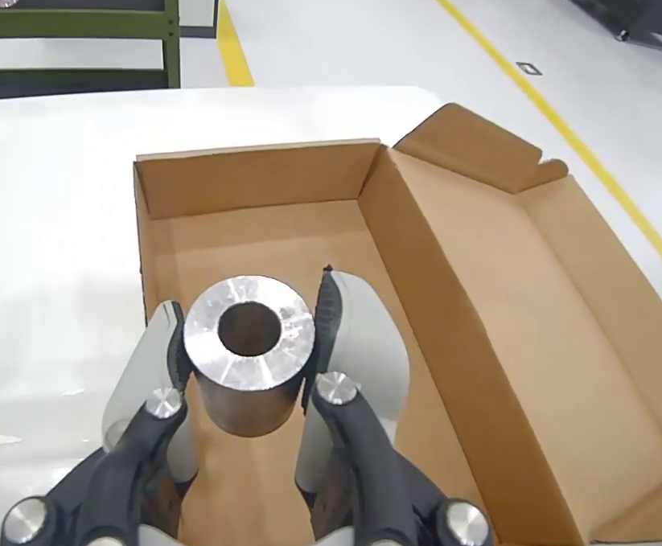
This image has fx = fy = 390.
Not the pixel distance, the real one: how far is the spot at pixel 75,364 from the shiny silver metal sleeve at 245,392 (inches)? about 8.8 inches
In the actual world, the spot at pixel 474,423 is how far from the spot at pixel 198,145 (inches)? about 14.0 inches
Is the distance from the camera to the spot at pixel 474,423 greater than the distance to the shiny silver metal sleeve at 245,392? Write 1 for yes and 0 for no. 1
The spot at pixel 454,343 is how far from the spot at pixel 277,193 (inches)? about 7.6 inches
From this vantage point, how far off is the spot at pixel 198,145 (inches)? about 15.5 inches
